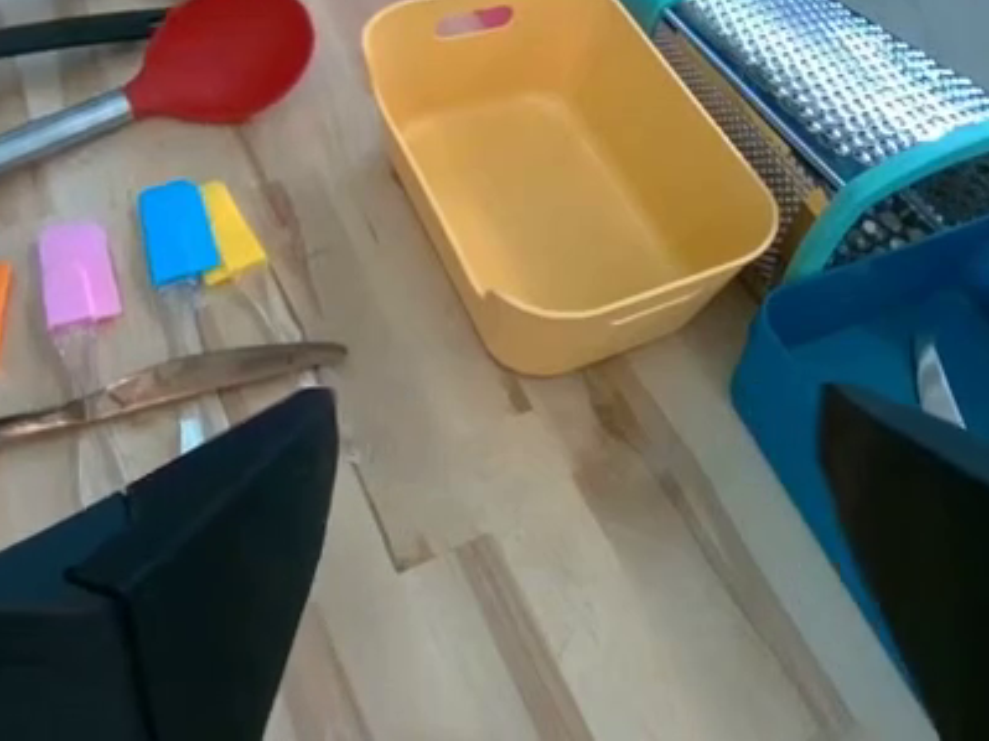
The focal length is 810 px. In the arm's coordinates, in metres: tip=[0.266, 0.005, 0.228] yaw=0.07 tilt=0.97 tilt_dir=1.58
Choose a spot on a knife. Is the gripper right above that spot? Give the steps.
Knife: at (202, 372)
Going straight down, the gripper lands at: (491, 704)
Offset right in the image ≈ -0.136 m
Offset up in the image ≈ 0.133 m
Image right, in the arm's axes = (cos(yaw), sin(yaw)) = (cos(0.07), sin(0.07)) = (0.998, 0.070)
Image up, in the arm's axes = (-sin(yaw), cos(yaw)) = (-0.070, 0.998)
Move = offset right × image right + offset up × image up = -0.136 × (0.998, 0.070) + 0.133 × (-0.070, 0.998) = (-0.145, 0.123) m
New position = tip + move = (0.266, 0.005) + (-0.145, 0.123) = (0.121, 0.128) m
Length of the move = √((-0.145)² + 0.123²) = 0.190 m
Lined up (within 0.02 m)? 0.190 ≥ 0.02, so no
